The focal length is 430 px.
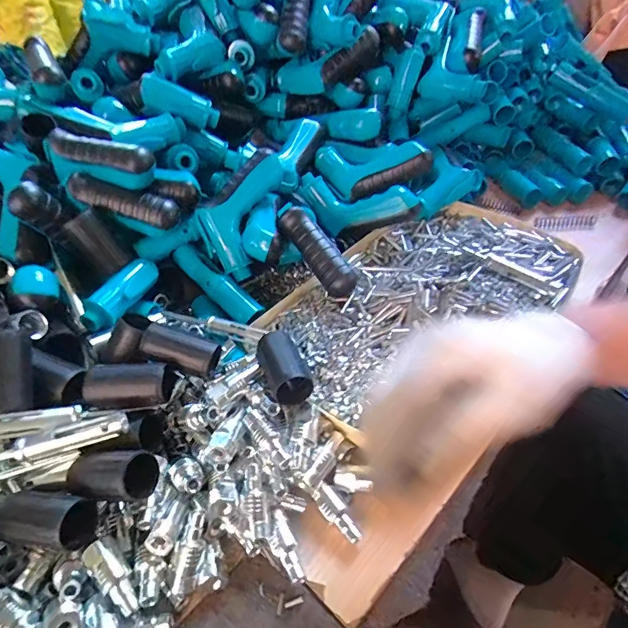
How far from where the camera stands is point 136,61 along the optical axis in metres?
0.556

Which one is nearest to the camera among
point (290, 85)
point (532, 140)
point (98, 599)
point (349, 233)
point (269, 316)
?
point (98, 599)

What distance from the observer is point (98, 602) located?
0.950 ft

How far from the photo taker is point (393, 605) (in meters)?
0.308

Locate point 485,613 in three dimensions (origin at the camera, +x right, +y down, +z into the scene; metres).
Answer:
(0.275, 0.480, 0.693)

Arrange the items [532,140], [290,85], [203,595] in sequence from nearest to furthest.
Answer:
[203,595]
[290,85]
[532,140]

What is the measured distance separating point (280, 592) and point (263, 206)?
14.48 inches

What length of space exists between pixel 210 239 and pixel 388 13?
17.21 inches

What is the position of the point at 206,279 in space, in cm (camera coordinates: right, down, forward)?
(-11.4, -3.6, 46.3)

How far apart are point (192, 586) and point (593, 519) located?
17.68 inches

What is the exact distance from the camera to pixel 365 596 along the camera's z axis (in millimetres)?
301

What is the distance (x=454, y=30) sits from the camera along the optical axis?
597mm

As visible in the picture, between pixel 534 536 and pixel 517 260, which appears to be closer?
pixel 517 260

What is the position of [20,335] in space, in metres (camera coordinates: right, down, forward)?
(-0.222, 0.016, 0.327)

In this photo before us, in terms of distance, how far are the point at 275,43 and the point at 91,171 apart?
30.1 cm

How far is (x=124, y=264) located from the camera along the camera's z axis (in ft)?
1.437

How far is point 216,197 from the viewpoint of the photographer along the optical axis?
464 mm

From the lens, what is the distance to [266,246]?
1.487ft

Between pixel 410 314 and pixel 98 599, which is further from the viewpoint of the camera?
pixel 410 314

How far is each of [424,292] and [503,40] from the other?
457 millimetres

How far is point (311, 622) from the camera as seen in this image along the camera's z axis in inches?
11.80

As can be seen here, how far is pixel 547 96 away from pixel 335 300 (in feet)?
1.730

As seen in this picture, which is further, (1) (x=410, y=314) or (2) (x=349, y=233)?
(2) (x=349, y=233)
